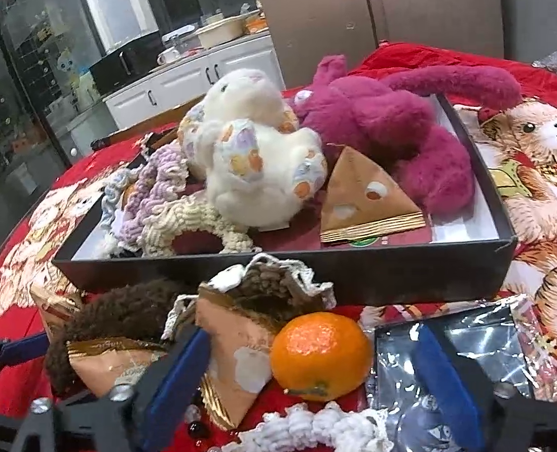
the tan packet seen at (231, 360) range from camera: 11.7 centimetres.
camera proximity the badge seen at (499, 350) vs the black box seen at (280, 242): The badge.
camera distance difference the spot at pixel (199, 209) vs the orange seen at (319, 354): 7.2 centimetres.
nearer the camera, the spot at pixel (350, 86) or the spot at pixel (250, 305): The spot at pixel (250, 305).
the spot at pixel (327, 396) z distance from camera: 10.5 centimetres.
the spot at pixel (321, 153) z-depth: 17.4 centimetres.
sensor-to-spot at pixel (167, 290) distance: 15.0 centimetres.
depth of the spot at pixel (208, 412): 11.7 centimetres.
